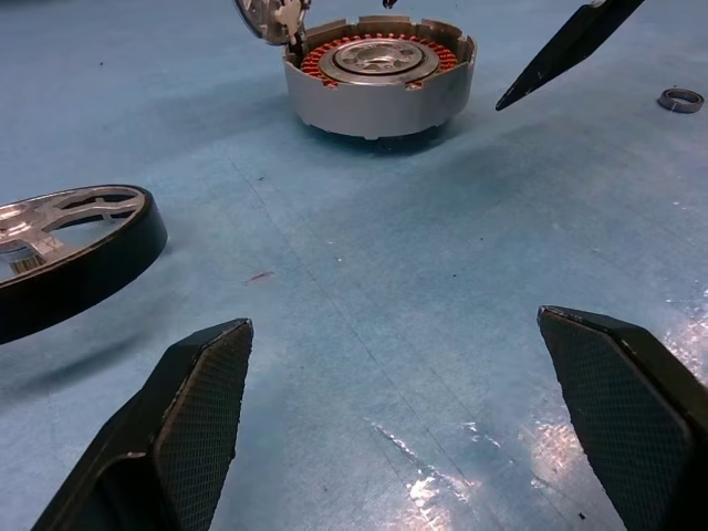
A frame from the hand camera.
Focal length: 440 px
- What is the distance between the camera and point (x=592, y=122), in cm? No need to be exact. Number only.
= 23
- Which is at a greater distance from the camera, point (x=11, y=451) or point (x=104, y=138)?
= point (x=104, y=138)
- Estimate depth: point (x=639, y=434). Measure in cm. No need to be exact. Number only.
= 7
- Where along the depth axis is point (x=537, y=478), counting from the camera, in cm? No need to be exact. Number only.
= 11
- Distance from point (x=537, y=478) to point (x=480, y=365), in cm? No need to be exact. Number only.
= 3
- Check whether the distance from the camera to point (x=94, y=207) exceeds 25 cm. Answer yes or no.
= No
